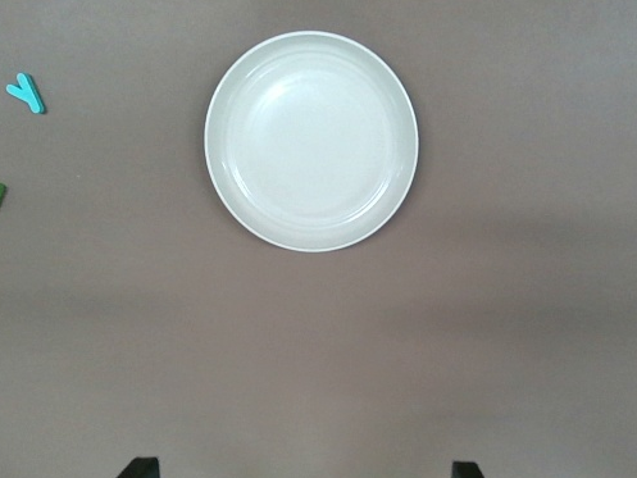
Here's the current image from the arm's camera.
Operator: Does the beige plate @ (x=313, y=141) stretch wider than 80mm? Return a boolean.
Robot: True
